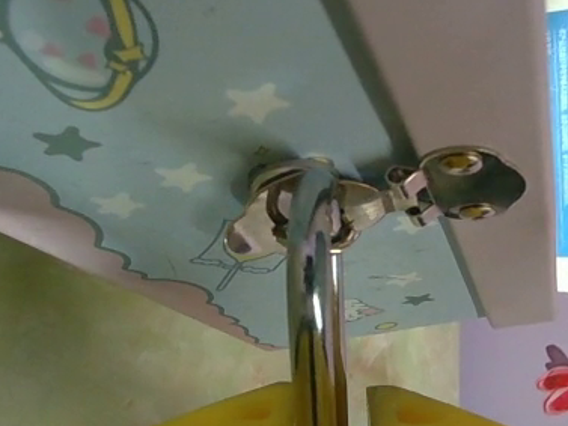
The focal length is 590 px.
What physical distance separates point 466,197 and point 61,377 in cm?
8.8

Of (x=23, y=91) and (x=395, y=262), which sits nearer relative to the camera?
(x=23, y=91)

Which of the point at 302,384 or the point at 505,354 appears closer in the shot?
the point at 302,384

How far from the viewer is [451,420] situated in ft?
0.246

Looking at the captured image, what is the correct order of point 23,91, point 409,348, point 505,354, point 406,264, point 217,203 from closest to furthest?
point 23,91
point 217,203
point 406,264
point 409,348
point 505,354

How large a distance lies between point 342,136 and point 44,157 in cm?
3.7

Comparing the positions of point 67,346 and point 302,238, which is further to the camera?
point 67,346

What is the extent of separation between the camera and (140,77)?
0.205ft

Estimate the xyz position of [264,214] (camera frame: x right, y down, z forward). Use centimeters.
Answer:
(-0.2, 0.0, 7.8)

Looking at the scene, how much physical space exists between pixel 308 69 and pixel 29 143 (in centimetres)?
3.5

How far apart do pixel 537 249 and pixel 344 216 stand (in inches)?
1.49

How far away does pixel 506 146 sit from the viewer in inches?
2.68

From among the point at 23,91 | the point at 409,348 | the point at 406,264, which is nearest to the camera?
the point at 23,91

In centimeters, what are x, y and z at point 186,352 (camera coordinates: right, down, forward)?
(-2.5, 3.7, 16.0)

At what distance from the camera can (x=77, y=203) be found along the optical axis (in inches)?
3.35

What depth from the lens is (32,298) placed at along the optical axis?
115 millimetres

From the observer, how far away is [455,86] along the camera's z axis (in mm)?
60

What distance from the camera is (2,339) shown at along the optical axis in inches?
4.28

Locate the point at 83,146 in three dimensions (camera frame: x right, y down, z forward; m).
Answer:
(-0.024, -0.008, 0.073)

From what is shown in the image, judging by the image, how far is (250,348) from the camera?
19.2 centimetres

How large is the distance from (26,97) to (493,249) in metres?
0.072

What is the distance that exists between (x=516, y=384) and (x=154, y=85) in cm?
64.4

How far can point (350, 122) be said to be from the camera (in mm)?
67
